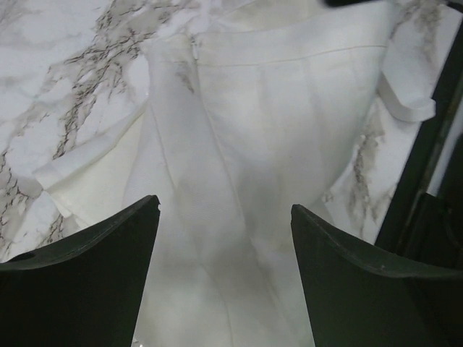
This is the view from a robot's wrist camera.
| fingertips to the white skirt located at (247, 128) | 8 centimetres |
